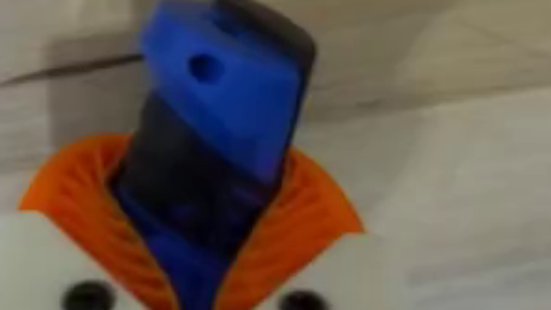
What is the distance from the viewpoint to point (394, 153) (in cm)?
25.3

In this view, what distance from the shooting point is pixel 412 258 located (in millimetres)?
284

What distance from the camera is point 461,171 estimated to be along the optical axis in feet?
0.87

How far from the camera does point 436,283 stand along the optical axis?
0.29m

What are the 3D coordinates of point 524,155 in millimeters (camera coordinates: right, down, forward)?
(92, 0, 270)

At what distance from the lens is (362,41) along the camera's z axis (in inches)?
8.84

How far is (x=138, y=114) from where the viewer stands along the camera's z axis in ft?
0.71

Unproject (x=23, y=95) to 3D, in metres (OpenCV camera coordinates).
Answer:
(-0.078, -0.018, 0.201)

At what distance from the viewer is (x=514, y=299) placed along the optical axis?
1.026 feet

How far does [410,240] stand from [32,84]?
0.16 m

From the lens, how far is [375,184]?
25.9 cm

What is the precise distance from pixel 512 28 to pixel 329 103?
0.07 m

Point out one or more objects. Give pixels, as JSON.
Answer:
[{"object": "blue screwdriver", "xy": [216, 108]}]
